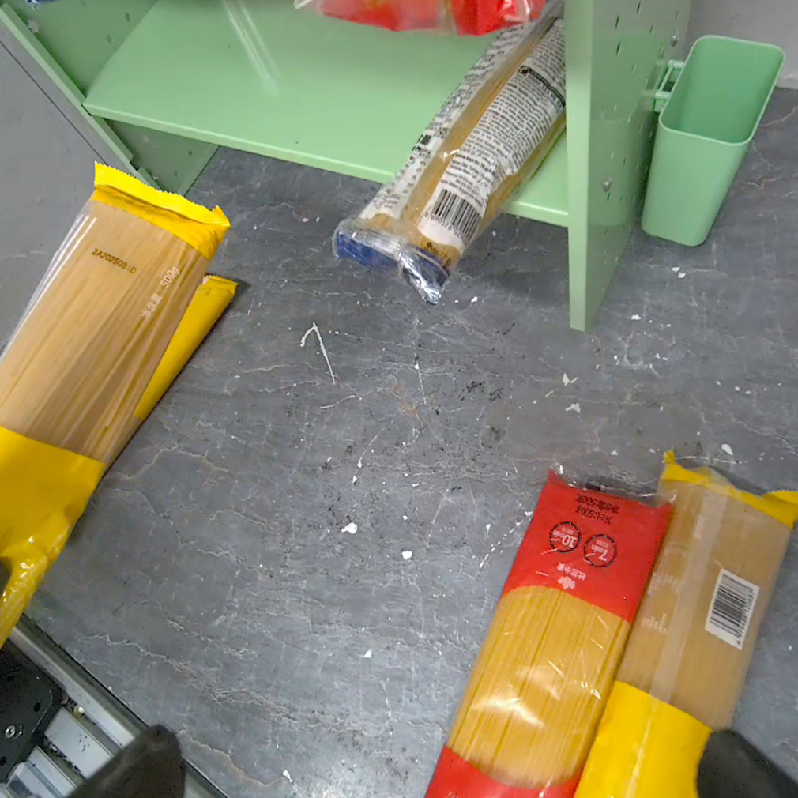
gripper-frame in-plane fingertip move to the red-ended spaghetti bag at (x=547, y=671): 6 centimeters right, 17 centimeters down.
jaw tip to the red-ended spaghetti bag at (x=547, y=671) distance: 25 centimeters.
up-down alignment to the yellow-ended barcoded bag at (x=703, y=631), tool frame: 14 centimeters down.
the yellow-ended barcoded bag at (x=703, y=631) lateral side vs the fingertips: Right.
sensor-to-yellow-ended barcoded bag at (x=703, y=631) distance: 31 centimeters.
